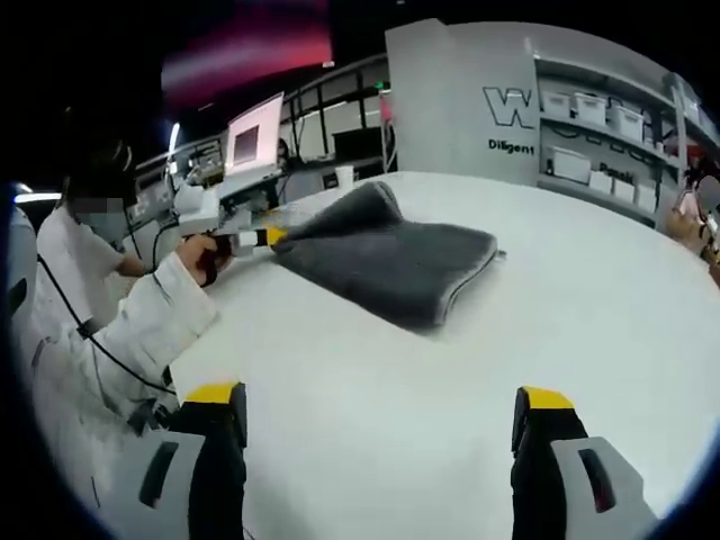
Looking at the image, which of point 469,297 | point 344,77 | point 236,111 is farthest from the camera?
point 236,111

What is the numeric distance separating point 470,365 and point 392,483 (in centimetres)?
11.6

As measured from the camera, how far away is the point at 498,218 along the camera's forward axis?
0.48 m

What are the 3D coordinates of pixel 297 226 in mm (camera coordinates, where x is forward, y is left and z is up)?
(379, 127, 90)

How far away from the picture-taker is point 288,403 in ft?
0.55

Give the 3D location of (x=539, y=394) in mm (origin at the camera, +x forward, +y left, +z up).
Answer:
(80, -75, -51)

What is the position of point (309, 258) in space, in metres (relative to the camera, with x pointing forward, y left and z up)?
(0.322, 0.088, 0.031)

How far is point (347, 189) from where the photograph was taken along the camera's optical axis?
0.86 m

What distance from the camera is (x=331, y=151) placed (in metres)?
4.04

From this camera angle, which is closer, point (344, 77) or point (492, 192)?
point (492, 192)

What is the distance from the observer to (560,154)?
139.2 centimetres

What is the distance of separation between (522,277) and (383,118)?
2763 millimetres

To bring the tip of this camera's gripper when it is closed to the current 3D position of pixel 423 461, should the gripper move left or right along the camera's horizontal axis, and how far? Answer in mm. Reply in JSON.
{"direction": "right", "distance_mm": 21}

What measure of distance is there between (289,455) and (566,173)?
8.086 ft

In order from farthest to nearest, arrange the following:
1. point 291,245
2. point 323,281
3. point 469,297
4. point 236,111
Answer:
1. point 236,111
2. point 291,245
3. point 323,281
4. point 469,297

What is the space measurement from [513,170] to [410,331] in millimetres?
2665

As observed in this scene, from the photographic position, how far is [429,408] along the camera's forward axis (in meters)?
0.16

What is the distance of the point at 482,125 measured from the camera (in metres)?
2.00

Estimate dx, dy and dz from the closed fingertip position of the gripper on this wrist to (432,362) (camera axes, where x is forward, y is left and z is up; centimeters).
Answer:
(6.4, -3.9, -1.5)

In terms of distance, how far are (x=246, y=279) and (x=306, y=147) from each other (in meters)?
5.03

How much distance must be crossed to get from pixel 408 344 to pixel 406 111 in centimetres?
296.1

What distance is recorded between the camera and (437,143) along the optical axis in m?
2.38

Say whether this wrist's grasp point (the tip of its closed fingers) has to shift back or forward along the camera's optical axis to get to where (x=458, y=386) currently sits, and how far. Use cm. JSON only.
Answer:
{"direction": "forward", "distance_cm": 4.0}

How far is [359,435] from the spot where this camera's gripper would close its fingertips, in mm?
59

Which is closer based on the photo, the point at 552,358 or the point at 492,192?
the point at 552,358

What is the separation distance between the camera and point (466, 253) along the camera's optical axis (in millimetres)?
276

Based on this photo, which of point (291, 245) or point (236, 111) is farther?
point (236, 111)
